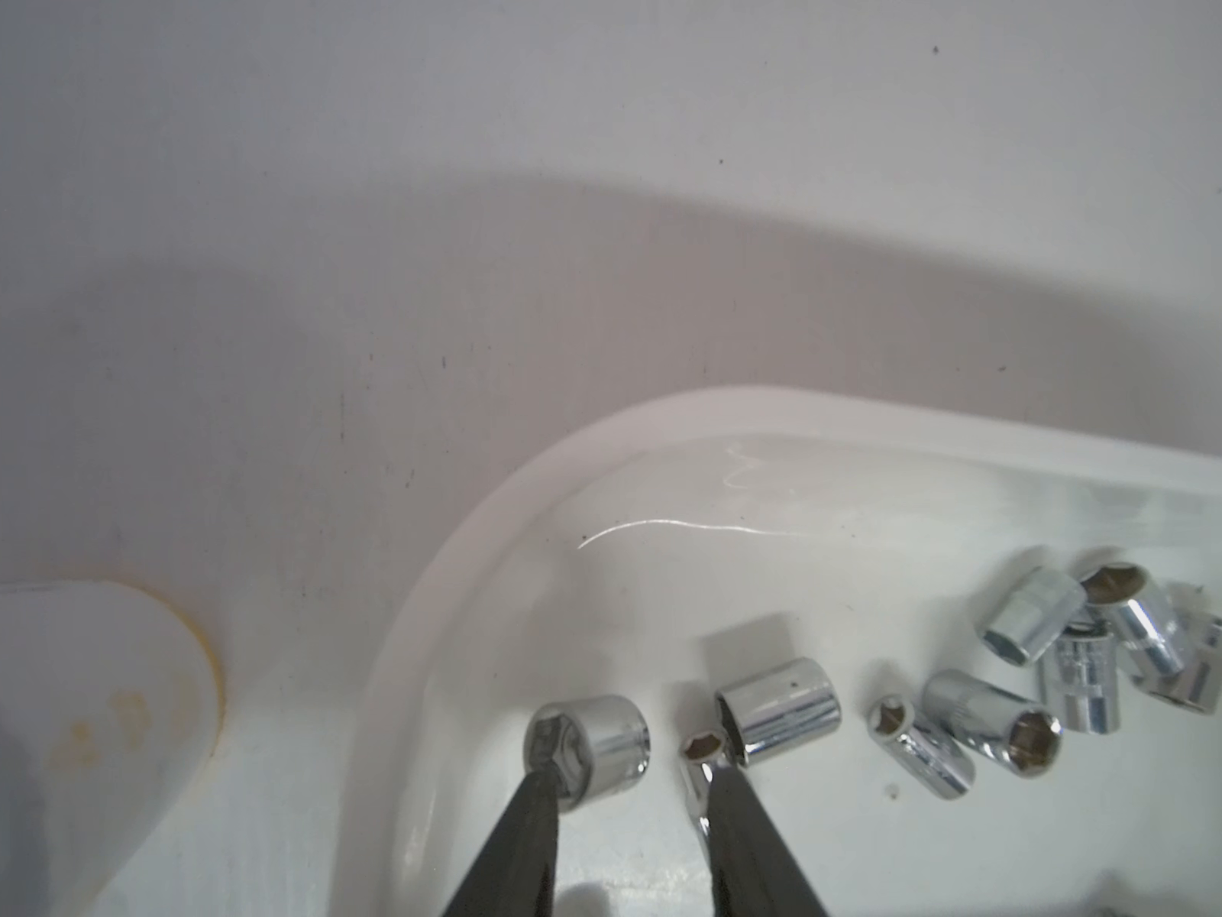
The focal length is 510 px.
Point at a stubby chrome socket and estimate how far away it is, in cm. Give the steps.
Position in the image: (589, 750)
Edge pixels: (526, 770), (646, 724)
Size in pixels = √((646 - 526)² + (770 - 724)²) = 129 px
Real size ≈ 2.8 cm
Depth = focal length × real size / size in pixels = 510 × 2.8 / 129 = 11.1 cm
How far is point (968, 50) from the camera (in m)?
0.153
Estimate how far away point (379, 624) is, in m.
0.121
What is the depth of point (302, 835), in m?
0.118
